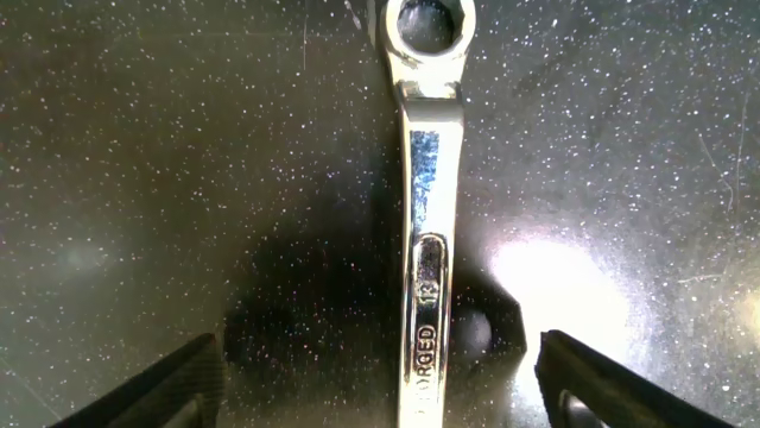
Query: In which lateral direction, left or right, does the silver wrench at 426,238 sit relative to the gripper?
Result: Right
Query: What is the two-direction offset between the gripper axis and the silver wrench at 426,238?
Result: Right by 0.5 inches, up by 1.1 inches
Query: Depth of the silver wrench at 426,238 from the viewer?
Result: About 3.8 inches
